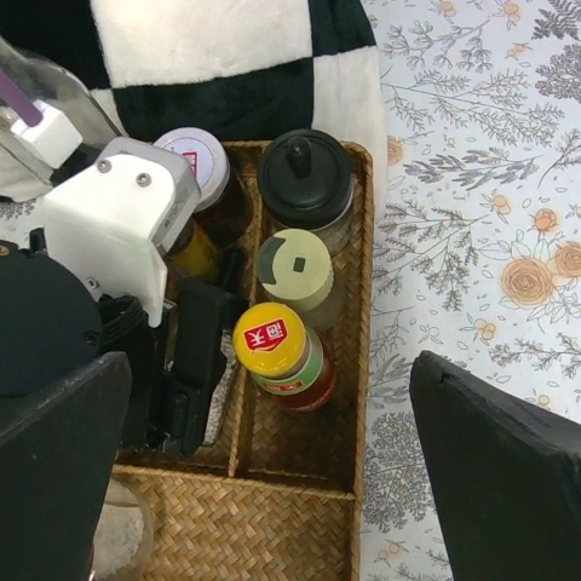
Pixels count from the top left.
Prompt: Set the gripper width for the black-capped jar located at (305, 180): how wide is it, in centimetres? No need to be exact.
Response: 6

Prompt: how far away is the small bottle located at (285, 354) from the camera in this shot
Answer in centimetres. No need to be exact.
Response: 25

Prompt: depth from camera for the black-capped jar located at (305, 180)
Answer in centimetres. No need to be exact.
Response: 34

